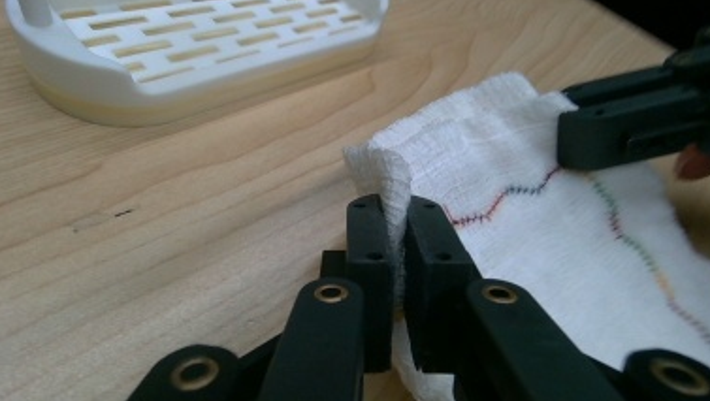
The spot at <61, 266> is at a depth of 4.4 in.
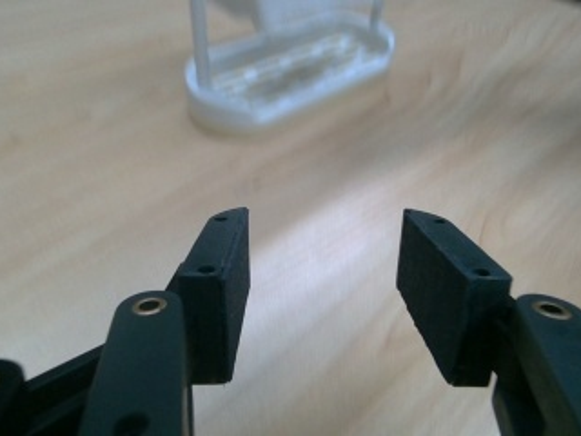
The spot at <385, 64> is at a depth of 11.5 in.
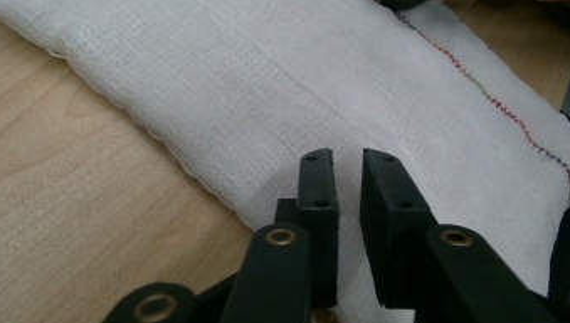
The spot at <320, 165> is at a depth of 3.4 in.
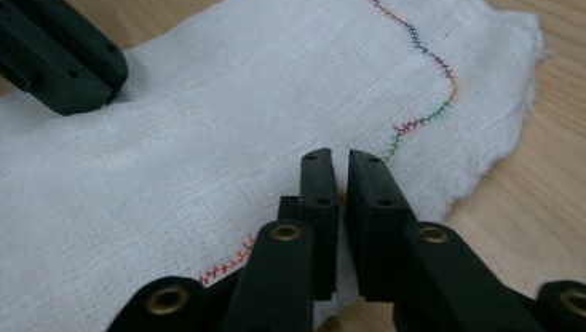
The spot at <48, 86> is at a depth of 4.7 in.
